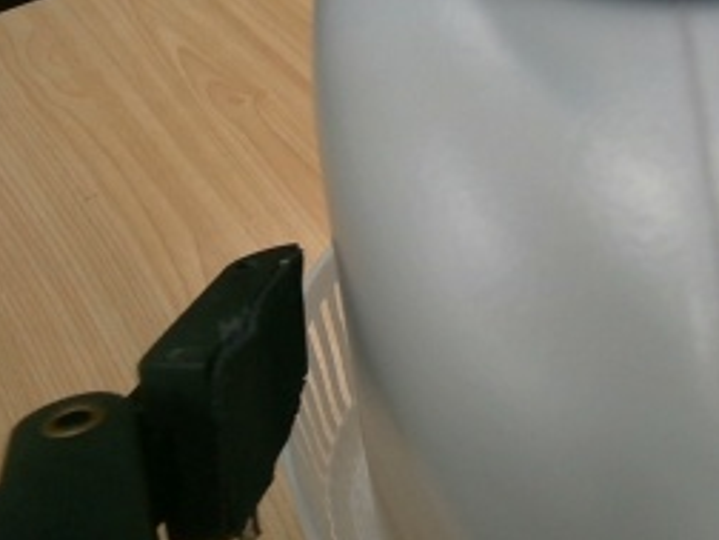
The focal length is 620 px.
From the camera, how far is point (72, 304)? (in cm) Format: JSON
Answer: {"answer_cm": 28.2}
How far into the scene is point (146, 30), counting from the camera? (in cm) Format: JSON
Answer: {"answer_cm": 39.2}
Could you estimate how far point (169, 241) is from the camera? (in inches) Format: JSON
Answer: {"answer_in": 11.7}
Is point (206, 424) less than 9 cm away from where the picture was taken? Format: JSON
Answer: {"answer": true}
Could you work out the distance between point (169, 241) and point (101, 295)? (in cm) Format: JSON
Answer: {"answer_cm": 3.7}
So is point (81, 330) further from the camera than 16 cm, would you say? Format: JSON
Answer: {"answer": true}
